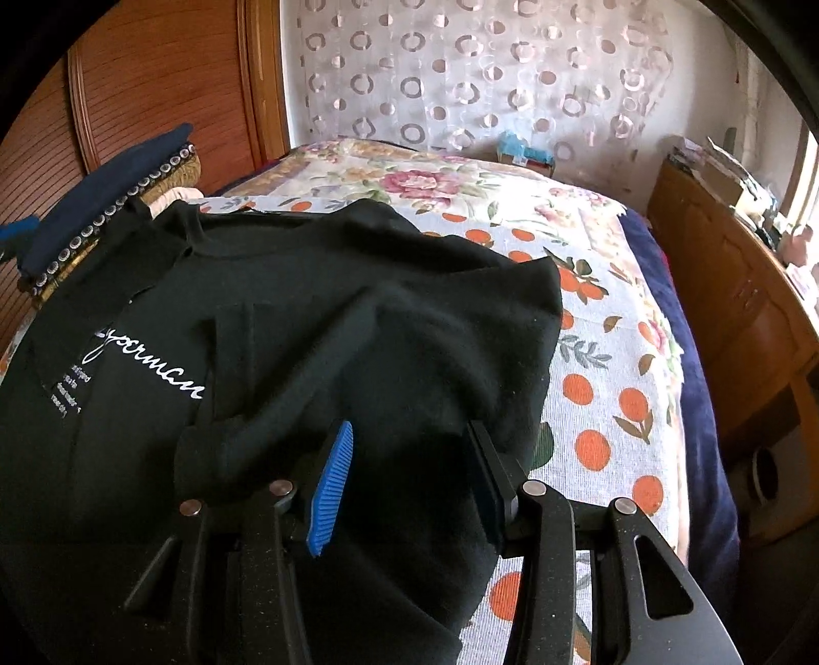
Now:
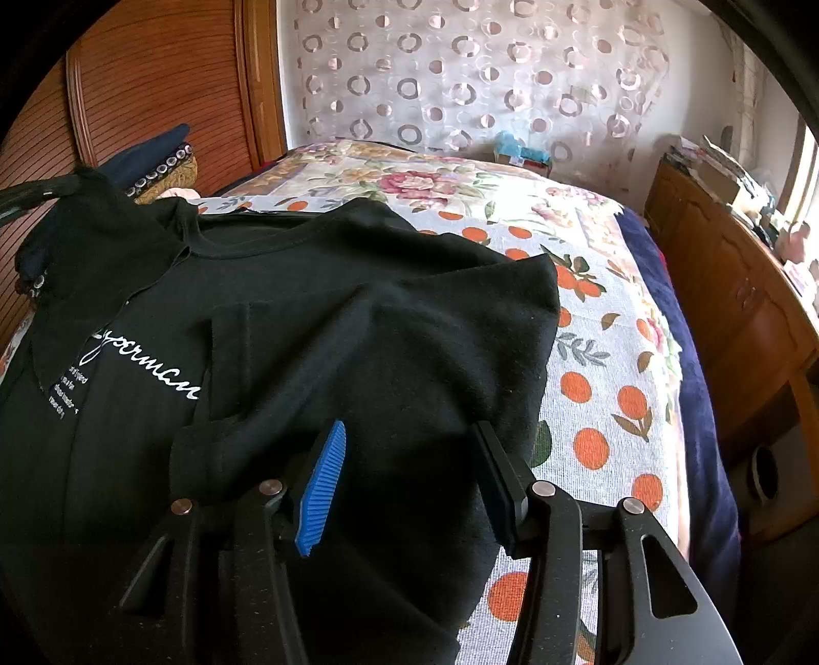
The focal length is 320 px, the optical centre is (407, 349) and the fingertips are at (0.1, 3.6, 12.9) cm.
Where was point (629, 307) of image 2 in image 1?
[631, 309]
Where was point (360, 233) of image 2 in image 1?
[363, 233]
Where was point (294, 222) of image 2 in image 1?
[297, 223]
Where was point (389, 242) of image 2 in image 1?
[393, 243]
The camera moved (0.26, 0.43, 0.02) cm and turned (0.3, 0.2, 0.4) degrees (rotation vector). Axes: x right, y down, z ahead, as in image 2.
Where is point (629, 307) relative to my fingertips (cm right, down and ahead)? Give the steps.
Same point in image 1: (631, 309)
Lens distortion: too large to triangulate
Estimated depth ~ 17.2 cm
Right of the camera ~ 14.7 cm
Down from the camera ~ -2.8 cm
From the fingertips = (right, down, depth) - fingertips = (14.7, -2.8, 17.2) - (0.1, 3.6, 12.9) = (14.6, -6.4, 4.3) cm
Is that point where the fingertips would close? no
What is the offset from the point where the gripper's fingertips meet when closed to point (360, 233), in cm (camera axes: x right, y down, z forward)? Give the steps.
Same point in image 1: (363, 233)
Lens distortion: small
With the camera's turn undone = (363, 233) rotated by (-0.3, -0.2, -0.4) degrees = (361, 235)
Shift in y = 235 - 233 = 2 px, too small to triangulate
Estimated depth ~ 19.5 cm
Right of the camera ~ -3.0 cm
Down from the camera ~ -7.6 cm
From the fingertips = (right, down, depth) - fingertips = (-3.0, -7.6, 19.5) - (0.1, 3.6, 12.9) = (-3.1, -11.2, 6.6) cm
Is that point where the fingertips would close? no
